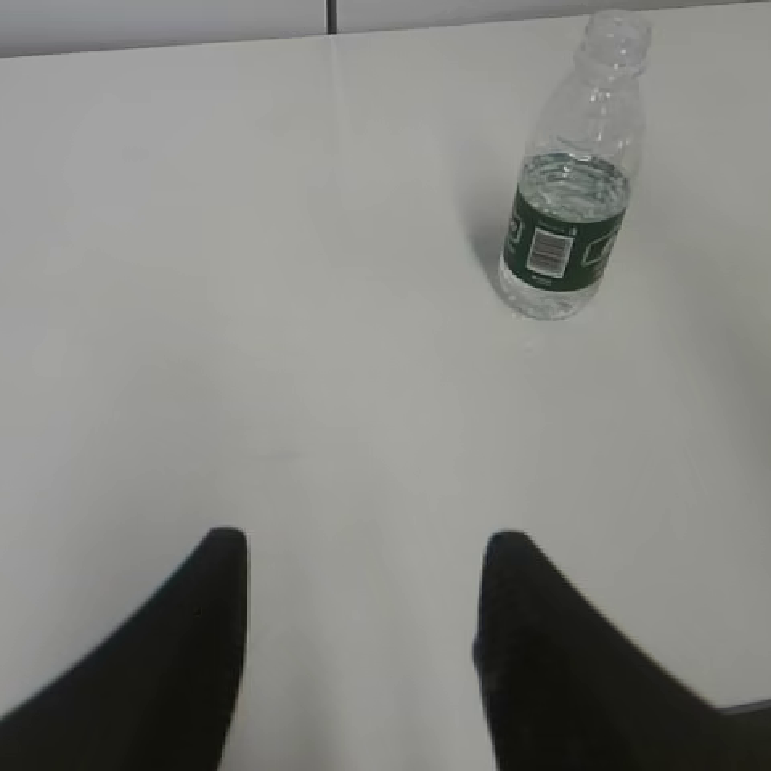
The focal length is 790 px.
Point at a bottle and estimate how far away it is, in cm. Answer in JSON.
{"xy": [583, 156], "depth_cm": 37.4}
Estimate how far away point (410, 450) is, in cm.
39.6
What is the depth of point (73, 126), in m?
0.593
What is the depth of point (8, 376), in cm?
43.4
